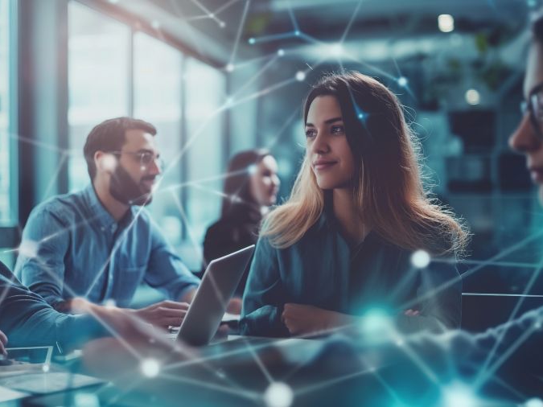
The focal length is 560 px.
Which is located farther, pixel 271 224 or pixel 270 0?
pixel 270 0

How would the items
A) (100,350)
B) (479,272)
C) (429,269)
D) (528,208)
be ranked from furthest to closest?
(528,208) > (479,272) > (429,269) > (100,350)

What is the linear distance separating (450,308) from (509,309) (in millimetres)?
210

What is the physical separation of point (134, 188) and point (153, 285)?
39cm

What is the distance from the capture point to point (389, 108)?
1.47 metres

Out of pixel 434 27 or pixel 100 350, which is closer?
pixel 100 350

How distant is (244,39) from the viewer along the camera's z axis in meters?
4.98

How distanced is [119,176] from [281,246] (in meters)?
0.78

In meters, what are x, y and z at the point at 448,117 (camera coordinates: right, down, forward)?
(1.78, -0.87, 5.68)

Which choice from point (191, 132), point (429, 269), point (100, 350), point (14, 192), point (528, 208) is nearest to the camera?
point (100, 350)

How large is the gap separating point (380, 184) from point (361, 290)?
277 millimetres

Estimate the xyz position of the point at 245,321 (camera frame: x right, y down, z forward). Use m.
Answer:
(-0.06, 0.28, 1.36)

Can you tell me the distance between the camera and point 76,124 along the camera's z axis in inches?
100

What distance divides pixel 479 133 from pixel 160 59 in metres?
3.45

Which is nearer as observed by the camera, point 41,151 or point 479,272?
point 479,272

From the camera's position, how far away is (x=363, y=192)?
4.71 ft

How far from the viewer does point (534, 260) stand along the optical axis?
170cm

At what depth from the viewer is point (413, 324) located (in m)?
1.24

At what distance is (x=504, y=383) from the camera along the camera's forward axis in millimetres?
811

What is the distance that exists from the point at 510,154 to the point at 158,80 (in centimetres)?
349

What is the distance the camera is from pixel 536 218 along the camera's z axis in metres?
2.74

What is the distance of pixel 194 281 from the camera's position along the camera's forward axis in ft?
6.78

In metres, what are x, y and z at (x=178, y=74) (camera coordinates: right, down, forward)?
(-0.63, -0.87, 3.82)
